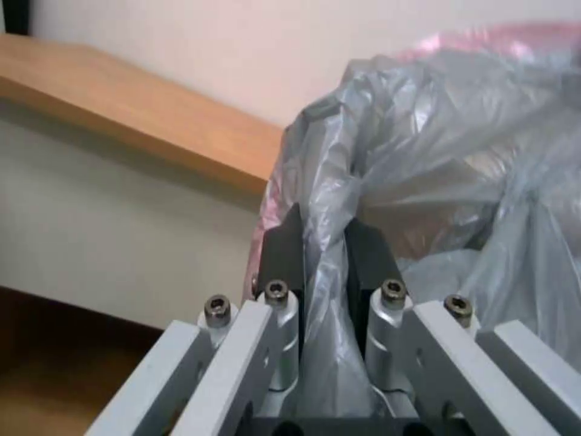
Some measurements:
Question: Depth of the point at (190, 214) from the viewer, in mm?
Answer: 280 mm

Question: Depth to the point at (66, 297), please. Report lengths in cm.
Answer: 29.1 cm

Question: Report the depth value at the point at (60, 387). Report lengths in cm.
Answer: 46.4 cm

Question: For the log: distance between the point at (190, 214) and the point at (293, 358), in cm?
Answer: 21.3 cm

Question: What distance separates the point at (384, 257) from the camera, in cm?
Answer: 10.8 cm

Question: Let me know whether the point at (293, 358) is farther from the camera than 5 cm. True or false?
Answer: True

